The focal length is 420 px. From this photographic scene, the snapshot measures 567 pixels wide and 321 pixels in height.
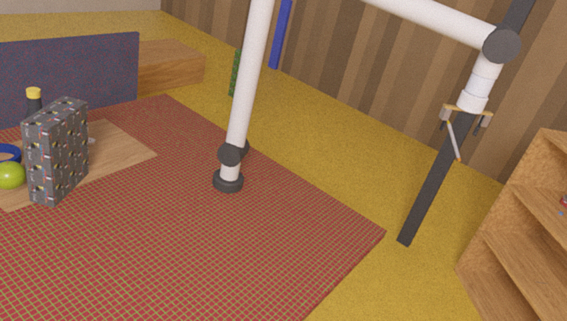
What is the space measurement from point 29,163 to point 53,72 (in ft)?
2.15

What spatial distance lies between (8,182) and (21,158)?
15.7 centimetres

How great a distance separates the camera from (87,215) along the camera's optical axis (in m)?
1.02

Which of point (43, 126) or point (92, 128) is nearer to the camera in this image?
point (43, 126)

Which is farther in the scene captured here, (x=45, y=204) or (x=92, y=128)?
(x=92, y=128)

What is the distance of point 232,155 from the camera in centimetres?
115.0

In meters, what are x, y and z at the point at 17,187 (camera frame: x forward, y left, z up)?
(1.028, 0.657, -0.067)

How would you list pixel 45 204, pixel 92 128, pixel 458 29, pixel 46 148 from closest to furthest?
pixel 458 29
pixel 46 148
pixel 45 204
pixel 92 128

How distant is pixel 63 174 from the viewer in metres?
1.02

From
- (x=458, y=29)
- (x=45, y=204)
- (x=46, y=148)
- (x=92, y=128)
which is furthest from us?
(x=92, y=128)

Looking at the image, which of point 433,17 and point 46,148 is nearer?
point 433,17

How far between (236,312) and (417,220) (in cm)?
145.1

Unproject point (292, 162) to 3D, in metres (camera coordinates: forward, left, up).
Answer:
(2.661, -0.058, -0.015)

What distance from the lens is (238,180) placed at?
122.3 centimetres

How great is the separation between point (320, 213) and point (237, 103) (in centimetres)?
41.2

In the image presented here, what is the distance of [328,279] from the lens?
3.333 feet

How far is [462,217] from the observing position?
2.56 metres

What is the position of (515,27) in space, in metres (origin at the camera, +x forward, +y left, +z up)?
(1.599, -0.891, 0.511)

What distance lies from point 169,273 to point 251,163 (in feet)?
1.75

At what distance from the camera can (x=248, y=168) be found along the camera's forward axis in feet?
4.42

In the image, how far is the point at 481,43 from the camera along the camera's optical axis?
86.5 centimetres

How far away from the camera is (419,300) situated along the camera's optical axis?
1.89m

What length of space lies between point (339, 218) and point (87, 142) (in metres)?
0.73
